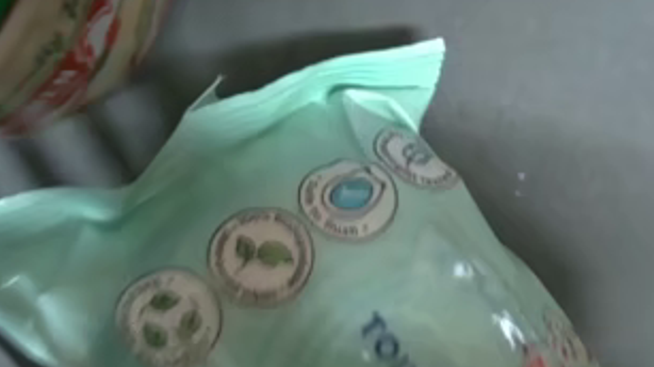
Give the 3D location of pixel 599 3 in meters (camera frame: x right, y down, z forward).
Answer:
(0.053, -0.035, 0.133)

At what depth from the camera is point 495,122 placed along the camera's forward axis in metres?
0.14

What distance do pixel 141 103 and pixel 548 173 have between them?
0.266 feet

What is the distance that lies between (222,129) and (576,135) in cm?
6.9

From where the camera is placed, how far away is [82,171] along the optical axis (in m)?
0.14

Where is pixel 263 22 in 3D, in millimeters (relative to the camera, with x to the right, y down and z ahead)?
(-11, -30, 135)

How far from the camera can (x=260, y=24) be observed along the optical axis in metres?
0.14

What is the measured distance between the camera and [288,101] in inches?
4.99

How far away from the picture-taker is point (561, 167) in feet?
0.45

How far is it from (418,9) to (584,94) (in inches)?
1.46

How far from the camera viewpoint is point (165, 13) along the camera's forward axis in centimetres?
13.4

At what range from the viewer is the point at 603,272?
140 millimetres

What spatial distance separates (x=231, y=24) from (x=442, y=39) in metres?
0.04

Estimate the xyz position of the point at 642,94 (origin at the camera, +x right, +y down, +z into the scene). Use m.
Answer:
(0.063, -0.018, 0.135)

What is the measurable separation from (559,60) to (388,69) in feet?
0.11

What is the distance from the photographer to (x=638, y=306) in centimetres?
14.1

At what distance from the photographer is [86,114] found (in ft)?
0.46
